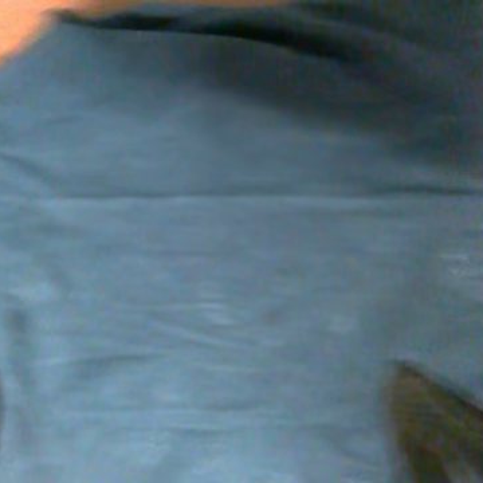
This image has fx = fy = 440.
Question: I need to know whether the blue fabric located at (204, 242) is less than 0.076m from the hand's fingertips. True or false?
Answer: false

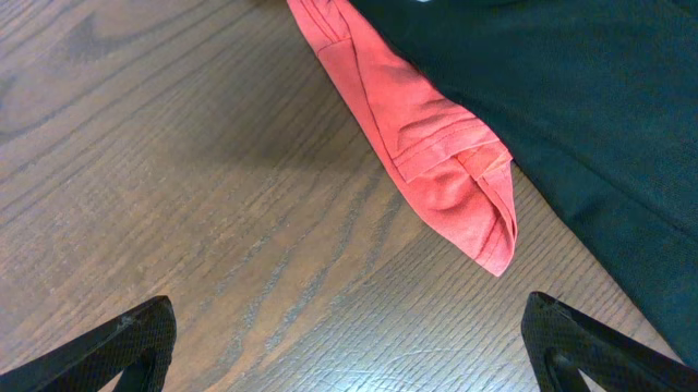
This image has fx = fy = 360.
Question: I need to know whether the red cloth located at (437, 163) is less than 0.4m from the hand's fingertips. True or false?
Answer: true

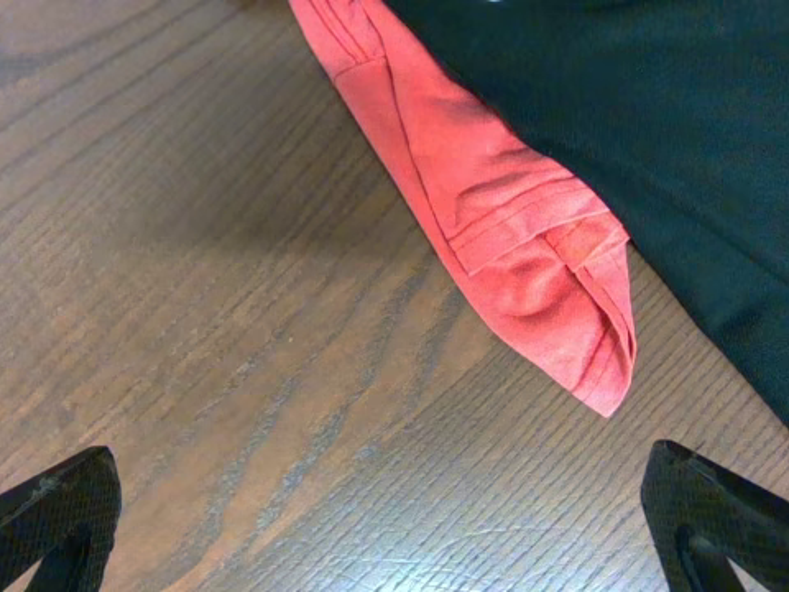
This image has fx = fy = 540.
Question: I need to know whether the black garment located at (743, 150) is less than 0.36m from the hand's fingertips. True or false?
Answer: true

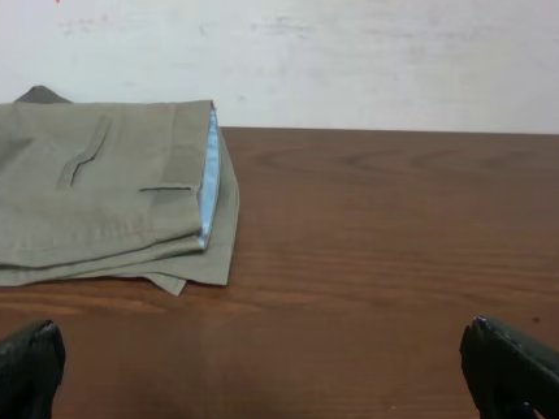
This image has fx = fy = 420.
Question: I need to know whether the khaki shorts located at (55, 197) is less than 0.2m from the hand's fingertips. True or false?
Answer: false

